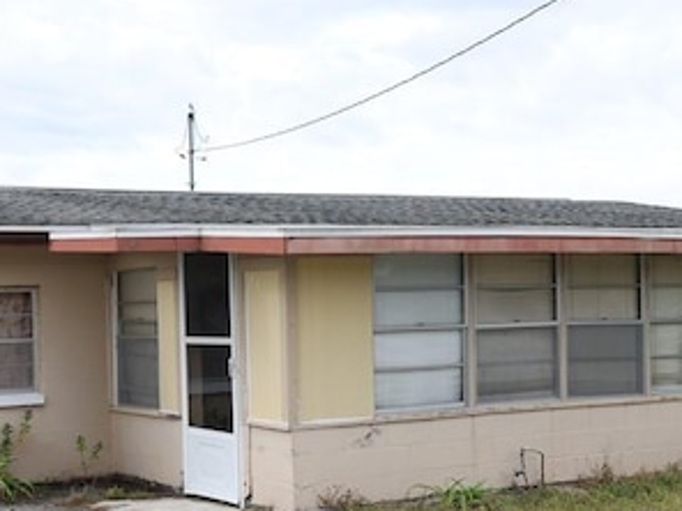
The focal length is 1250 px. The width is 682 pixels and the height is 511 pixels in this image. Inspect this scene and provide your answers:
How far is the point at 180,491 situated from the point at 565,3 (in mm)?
7107

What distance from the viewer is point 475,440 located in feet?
36.0

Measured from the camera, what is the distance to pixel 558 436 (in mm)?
11501

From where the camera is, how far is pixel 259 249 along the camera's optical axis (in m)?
9.64

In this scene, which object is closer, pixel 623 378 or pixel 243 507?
pixel 243 507

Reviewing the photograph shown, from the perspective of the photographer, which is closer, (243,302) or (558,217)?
(243,302)

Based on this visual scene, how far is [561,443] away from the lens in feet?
37.8

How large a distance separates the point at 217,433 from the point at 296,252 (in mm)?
2027

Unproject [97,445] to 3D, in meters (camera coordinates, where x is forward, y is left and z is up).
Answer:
(12.18, 2.41, -1.88)

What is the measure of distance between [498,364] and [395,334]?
119cm

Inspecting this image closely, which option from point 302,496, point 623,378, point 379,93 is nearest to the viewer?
point 302,496

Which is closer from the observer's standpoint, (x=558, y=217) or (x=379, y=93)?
(x=558, y=217)

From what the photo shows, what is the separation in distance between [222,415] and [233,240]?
1.64 meters

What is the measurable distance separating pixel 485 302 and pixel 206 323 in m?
2.47

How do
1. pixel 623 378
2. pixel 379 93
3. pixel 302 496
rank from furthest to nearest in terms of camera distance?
1. pixel 379 93
2. pixel 623 378
3. pixel 302 496

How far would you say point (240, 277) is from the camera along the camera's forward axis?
408 inches

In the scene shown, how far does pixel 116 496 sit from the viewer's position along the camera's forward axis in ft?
36.1

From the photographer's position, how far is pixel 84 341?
12.2m

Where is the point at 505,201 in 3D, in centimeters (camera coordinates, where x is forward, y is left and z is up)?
(1641, -209, 68)

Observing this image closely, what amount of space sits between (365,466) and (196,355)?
5.85 ft

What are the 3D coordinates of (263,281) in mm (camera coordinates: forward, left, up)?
(10153, 626, -215)

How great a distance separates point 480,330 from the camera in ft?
36.6

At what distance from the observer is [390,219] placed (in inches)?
441
